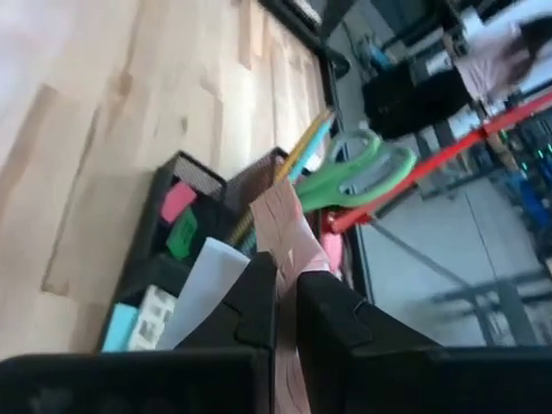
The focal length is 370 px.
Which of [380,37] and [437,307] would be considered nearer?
[437,307]

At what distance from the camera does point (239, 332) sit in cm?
6.2

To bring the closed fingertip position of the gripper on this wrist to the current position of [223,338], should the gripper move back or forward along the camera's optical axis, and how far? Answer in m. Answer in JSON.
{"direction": "back", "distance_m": 0.049}

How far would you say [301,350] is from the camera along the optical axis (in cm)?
9.1

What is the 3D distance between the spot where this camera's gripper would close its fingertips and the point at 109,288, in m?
0.193

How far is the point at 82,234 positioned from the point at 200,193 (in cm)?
11.0

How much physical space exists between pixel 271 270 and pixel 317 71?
68.6cm

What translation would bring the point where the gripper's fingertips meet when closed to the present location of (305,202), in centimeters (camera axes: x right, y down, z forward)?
(1.9, -2.1, 19.5)

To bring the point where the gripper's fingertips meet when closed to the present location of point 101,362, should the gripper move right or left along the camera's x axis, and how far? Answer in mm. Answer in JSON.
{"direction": "left", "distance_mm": 20}

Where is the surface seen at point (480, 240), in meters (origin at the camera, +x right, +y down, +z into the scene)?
(2.496, 0.416, 4.734)

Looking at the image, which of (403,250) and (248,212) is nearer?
(248,212)

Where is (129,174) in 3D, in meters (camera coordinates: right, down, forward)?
(-0.122, -0.027, 0.304)

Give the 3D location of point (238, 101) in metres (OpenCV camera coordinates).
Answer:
(-0.048, -0.132, 0.469)

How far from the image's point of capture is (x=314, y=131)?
0.301 metres

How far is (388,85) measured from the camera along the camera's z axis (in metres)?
3.451

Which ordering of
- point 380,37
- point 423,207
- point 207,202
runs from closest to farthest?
point 207,202, point 423,207, point 380,37

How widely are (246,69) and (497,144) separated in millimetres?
3280

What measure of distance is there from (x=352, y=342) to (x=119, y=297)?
8.82 inches

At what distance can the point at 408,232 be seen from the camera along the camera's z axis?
10.404ft

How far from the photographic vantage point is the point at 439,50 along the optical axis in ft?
11.968

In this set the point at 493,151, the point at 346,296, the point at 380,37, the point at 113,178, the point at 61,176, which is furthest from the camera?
the point at 380,37

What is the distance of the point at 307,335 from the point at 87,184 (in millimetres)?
242

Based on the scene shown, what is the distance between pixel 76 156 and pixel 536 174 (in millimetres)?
6370

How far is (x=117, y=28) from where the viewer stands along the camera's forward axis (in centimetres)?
36.0

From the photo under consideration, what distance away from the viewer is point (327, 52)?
0.733 metres

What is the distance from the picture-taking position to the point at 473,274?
400.7cm

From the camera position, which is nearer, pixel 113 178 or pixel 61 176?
pixel 61 176
